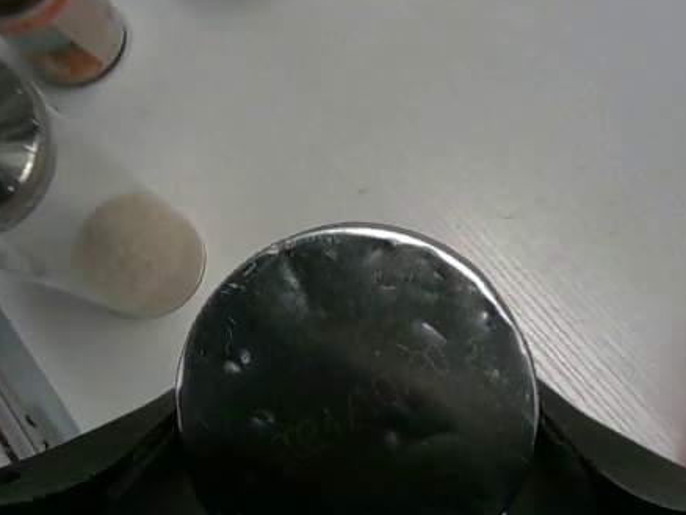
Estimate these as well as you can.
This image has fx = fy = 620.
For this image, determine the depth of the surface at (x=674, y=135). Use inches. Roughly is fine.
13 inches

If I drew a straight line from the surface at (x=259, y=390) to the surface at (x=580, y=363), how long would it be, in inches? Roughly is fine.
10 inches

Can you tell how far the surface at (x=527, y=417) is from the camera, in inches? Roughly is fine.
4 inches

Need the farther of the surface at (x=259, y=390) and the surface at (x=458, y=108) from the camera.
the surface at (x=458, y=108)

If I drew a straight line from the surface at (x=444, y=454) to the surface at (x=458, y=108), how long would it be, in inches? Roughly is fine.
11 inches

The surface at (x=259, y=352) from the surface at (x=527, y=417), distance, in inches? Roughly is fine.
2 inches

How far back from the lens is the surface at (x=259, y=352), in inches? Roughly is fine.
4 inches

